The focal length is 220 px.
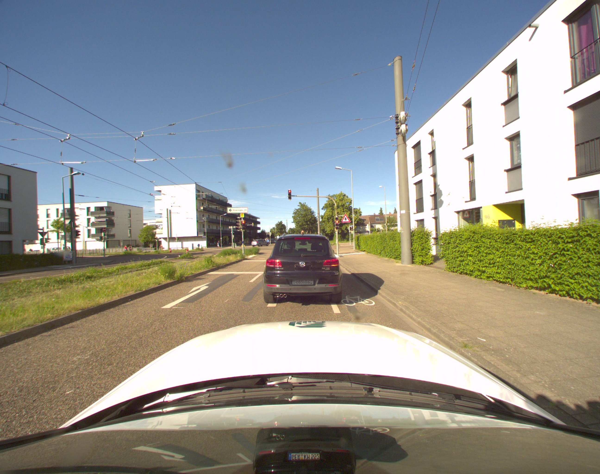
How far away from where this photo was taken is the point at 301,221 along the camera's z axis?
68573 millimetres

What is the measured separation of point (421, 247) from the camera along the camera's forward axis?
409 inches

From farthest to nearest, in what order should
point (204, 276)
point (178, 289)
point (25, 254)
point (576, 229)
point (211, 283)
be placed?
point (25, 254), point (204, 276), point (211, 283), point (178, 289), point (576, 229)

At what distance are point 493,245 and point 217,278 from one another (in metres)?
9.14

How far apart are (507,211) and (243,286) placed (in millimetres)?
12089

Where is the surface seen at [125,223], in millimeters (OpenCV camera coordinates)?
(-51557, -3388, 64694)

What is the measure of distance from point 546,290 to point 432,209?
35.6 ft

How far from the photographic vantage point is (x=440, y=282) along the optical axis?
648 cm

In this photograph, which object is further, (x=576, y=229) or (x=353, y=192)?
(x=353, y=192)

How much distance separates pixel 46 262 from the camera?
1960cm

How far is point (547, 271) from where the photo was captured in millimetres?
4940

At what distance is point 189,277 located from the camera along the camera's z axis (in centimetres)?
875

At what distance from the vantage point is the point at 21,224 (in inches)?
820

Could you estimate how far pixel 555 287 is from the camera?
4808 mm

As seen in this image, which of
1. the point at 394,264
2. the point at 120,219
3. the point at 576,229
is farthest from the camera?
the point at 120,219

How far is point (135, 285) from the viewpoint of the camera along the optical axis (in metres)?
6.73

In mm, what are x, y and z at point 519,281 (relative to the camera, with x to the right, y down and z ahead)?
(5483, 1144, 5716)

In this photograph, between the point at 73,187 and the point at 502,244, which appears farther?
the point at 73,187

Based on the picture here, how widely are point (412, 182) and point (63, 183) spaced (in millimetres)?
32059

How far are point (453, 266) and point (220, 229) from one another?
231 ft

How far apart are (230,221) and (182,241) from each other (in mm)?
22790

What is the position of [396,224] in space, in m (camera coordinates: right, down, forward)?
(25.20, -2.98, 61.22)
